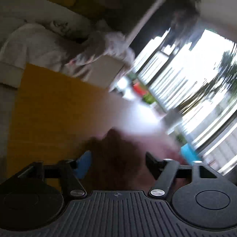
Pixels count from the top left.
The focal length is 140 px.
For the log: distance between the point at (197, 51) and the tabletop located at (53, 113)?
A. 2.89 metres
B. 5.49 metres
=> A.
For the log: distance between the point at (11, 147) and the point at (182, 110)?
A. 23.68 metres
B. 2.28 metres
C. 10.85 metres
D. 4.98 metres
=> B.
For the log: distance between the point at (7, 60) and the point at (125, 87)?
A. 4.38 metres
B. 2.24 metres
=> B.
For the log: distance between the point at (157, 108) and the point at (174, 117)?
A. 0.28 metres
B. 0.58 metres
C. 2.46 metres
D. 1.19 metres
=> B.
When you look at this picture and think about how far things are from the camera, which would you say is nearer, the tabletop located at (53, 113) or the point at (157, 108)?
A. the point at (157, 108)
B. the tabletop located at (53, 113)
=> B.
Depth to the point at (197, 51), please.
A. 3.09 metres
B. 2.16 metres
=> B.
